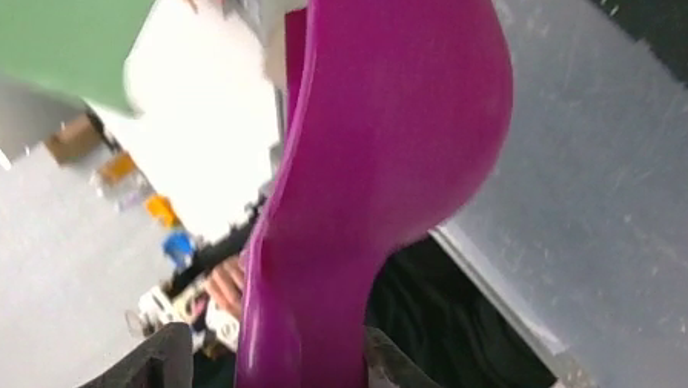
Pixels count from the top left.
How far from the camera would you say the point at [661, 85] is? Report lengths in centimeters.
Its depth is about 38.7 centimeters.
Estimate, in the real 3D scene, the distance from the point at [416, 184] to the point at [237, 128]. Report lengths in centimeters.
About 279.3 centimeters apart.
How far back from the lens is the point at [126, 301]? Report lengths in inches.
I'd say 110.9 inches.
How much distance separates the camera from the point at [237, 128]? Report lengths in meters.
It's 2.847 meters away.
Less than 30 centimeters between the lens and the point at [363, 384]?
Yes.
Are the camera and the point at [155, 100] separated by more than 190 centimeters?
Yes.
